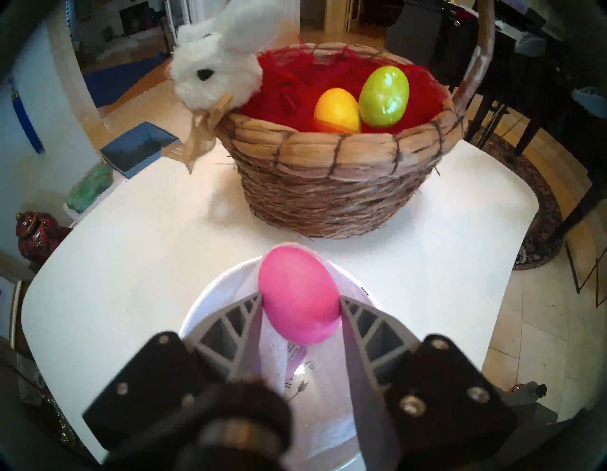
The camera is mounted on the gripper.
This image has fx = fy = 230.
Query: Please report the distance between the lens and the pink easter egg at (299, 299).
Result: 11.3 centimetres
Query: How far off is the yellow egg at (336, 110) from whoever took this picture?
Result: 16.4 centimetres
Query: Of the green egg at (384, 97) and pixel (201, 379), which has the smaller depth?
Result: Pixel (201, 379)
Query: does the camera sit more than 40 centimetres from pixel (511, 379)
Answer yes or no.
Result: Yes
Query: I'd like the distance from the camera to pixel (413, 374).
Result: 6.1 centimetres
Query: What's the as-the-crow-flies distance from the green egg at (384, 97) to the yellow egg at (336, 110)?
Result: 3.5 centimetres
